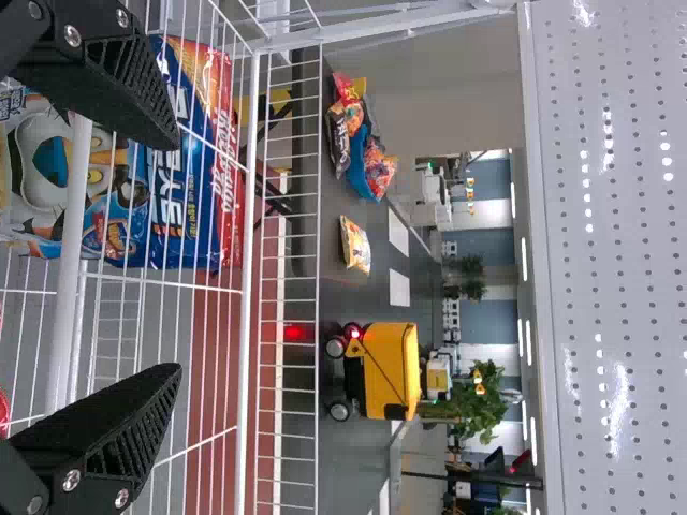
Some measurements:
Between the point at column 34, row 442 and the point at column 152, row 379, the greater distance from the camera belongs to the point at column 152, row 379.
The point at column 383, row 407 is farther from the camera than the point at column 177, row 236 by 278 cm.
The estimated depth of the point at column 68, row 303 from the camera is 30 cm.
Comparing the point at column 218, row 137 with the point at column 581, row 450, the nearer to the camera is the point at column 581, row 450.
Between the point at column 68, row 303 and the point at column 177, row 236, the distance is 20 cm.
